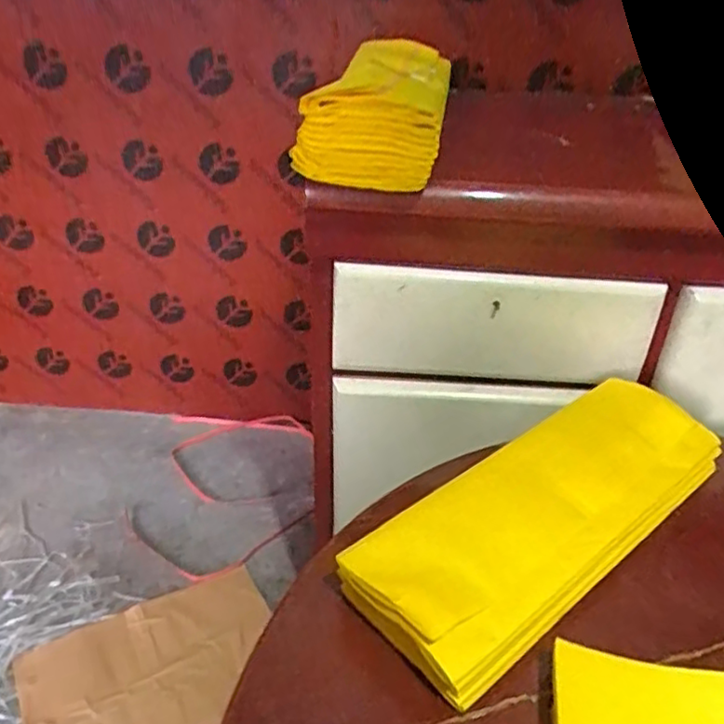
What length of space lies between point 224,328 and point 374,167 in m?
0.813

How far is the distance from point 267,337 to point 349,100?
83.0cm

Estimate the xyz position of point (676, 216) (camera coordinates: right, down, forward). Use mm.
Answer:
(296, -137, 604)

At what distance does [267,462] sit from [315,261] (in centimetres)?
73.7

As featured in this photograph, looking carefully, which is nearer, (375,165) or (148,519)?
(375,165)

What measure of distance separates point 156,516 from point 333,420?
61.4 cm

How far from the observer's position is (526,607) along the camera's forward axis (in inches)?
16.81

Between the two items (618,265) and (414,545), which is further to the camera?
(618,265)

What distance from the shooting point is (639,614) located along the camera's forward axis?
1.597 feet

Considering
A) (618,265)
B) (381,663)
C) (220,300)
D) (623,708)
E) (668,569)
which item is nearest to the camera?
(623,708)

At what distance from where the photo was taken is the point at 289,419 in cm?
141.8

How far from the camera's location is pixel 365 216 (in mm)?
606

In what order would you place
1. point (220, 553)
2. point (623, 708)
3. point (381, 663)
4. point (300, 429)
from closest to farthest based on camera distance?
1. point (623, 708)
2. point (381, 663)
3. point (220, 553)
4. point (300, 429)

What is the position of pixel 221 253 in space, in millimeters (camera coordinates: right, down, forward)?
(-264, -203, 1204)

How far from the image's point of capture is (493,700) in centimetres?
41.1

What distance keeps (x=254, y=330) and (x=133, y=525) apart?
437 millimetres

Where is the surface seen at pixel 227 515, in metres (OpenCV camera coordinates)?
(-0.253, 0.288, 1.206)

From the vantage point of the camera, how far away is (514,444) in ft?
1.806

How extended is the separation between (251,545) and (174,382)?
1.381 ft

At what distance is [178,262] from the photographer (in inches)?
47.50

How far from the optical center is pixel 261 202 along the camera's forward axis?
1138 mm

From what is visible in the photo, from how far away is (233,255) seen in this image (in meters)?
1.212

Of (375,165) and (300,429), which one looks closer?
(375,165)
